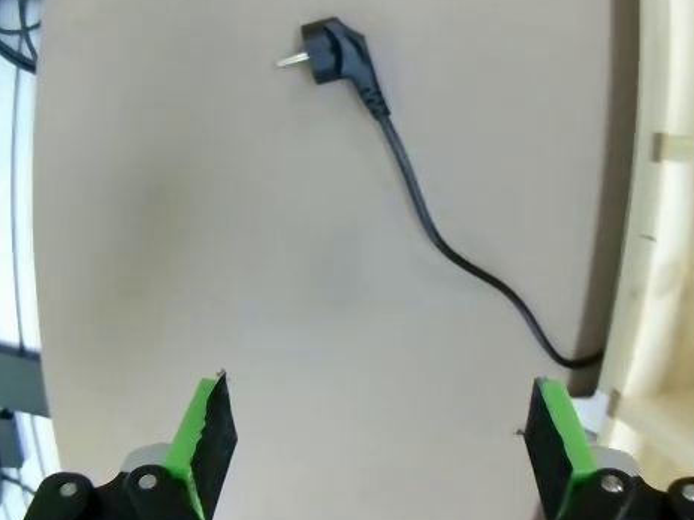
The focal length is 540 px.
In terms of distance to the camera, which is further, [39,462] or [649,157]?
[39,462]

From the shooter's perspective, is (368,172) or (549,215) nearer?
(368,172)

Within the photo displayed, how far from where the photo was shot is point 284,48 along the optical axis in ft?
1.012

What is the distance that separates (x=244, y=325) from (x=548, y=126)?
25.0 cm

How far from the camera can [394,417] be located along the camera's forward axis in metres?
0.382

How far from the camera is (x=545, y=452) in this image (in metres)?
0.117

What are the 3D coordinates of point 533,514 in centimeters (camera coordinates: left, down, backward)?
(-17.2, 23.9, -44.5)

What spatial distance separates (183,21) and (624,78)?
1.056 ft

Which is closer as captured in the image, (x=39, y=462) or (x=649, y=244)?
(x=649, y=244)

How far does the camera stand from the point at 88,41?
0.278m

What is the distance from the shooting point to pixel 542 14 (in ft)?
1.111

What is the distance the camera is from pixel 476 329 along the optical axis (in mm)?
381

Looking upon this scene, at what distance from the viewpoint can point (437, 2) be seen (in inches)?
12.67

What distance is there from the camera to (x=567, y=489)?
97 mm

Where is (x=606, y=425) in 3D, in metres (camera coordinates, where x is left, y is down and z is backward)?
(-0.192, 0.125, -0.357)

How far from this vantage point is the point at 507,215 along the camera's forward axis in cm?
36.6

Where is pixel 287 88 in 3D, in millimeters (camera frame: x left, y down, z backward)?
(36, -103, -314)

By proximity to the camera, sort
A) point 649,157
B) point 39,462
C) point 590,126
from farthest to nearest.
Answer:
point 39,462 → point 590,126 → point 649,157

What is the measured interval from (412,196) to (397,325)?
89 mm

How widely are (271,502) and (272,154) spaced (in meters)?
0.253

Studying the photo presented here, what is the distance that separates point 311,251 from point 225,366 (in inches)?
3.74

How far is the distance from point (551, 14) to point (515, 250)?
17.4 centimetres

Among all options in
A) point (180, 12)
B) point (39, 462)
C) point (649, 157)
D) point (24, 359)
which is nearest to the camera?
point (180, 12)
